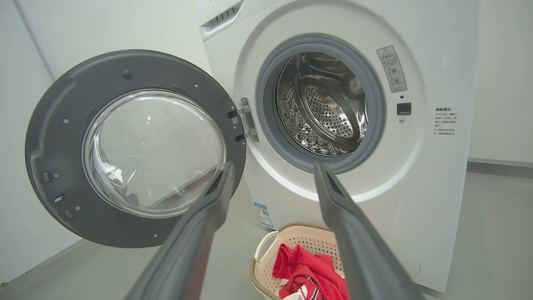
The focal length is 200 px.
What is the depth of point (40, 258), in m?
1.008
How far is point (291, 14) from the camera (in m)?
0.396
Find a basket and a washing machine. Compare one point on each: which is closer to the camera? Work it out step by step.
Basket: at (313, 236), depth ≈ 60.7 cm
Washing machine: at (367, 72), depth ≈ 36.6 cm
Compare the depths: 36.6 < 60.7
Answer: washing machine
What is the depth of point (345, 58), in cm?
37.1
